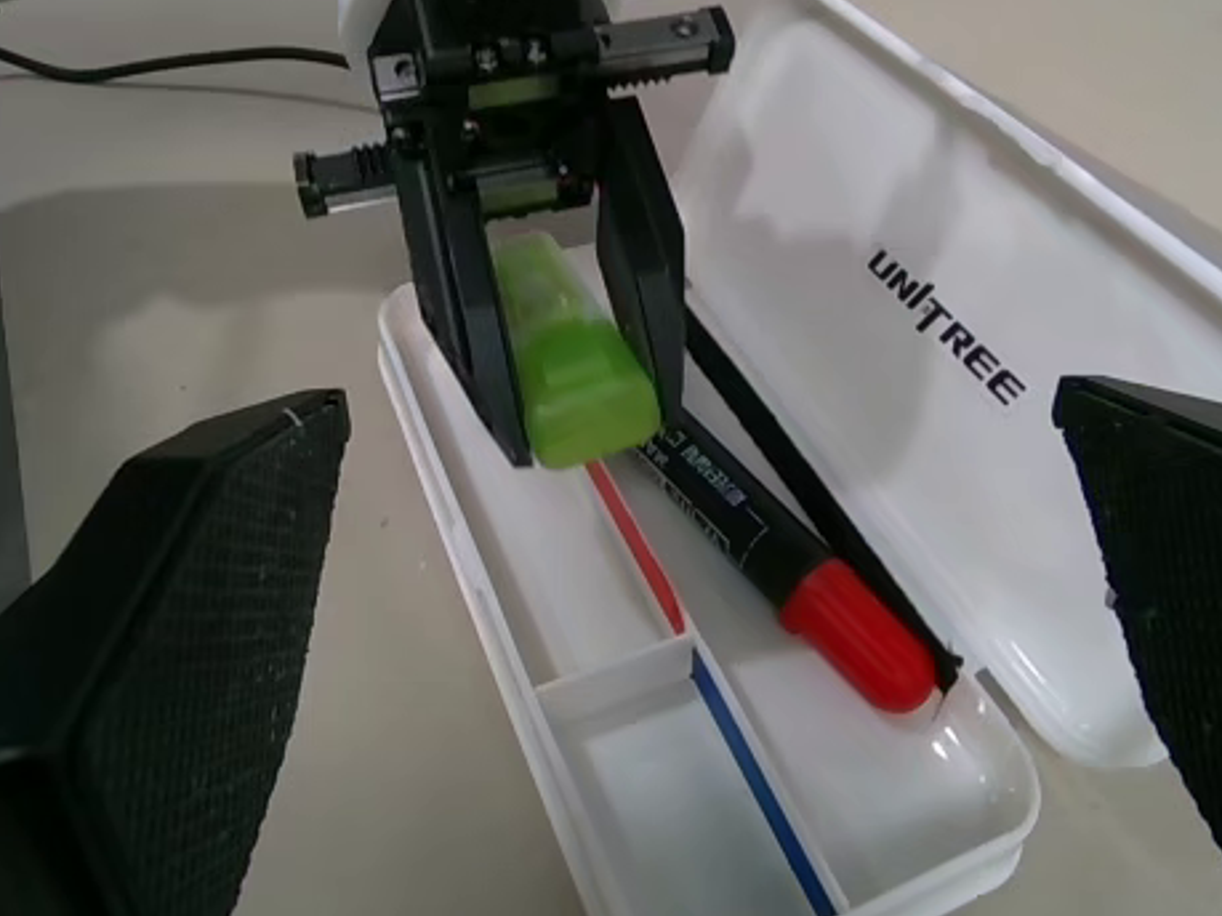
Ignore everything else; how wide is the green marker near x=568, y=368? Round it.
Approximately 2 cm.
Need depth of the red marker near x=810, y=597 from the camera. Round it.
Approximately 22 cm.
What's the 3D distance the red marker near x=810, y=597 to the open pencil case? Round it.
Approximately 5 cm.
